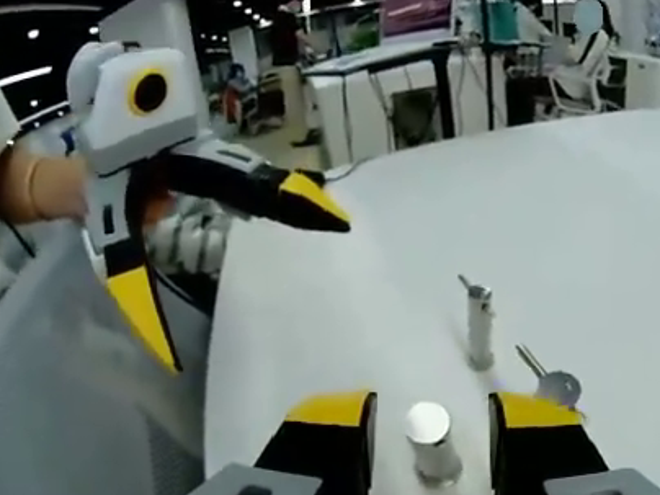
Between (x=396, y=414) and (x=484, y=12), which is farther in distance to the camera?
(x=484, y=12)

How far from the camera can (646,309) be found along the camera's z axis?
176mm

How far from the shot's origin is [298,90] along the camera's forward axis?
348.6 centimetres

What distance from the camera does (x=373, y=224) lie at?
38.6 centimetres

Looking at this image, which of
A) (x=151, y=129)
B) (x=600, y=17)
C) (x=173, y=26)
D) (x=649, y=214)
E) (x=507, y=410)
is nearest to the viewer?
(x=507, y=410)

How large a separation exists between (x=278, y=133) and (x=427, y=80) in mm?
3000

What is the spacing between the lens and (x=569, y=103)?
5.580ft

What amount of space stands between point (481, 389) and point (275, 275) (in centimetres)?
23.1

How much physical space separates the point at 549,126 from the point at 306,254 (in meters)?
0.524

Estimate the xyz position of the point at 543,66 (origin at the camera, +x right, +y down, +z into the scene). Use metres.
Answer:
(1.374, -1.272, 1.796)

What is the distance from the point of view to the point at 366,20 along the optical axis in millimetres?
4483

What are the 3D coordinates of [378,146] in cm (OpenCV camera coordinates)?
(28.9, -64.3, 212.3)

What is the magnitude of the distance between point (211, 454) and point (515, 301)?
25.1 cm

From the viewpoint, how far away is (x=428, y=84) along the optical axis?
1.943 m

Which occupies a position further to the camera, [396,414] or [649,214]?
[649,214]

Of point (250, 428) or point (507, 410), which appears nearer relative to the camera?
point (507, 410)

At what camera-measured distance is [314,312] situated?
0.290 meters

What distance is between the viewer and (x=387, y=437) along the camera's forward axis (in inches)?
7.09

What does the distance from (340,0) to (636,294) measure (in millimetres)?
5697

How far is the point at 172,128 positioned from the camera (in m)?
0.195

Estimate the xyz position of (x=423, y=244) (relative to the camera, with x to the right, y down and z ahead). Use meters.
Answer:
(0.091, -0.003, 0.329)

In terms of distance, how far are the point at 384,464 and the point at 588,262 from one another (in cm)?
23.6

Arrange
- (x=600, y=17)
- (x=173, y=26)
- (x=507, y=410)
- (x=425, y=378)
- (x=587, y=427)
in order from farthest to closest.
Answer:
(x=173, y=26)
(x=600, y=17)
(x=425, y=378)
(x=587, y=427)
(x=507, y=410)
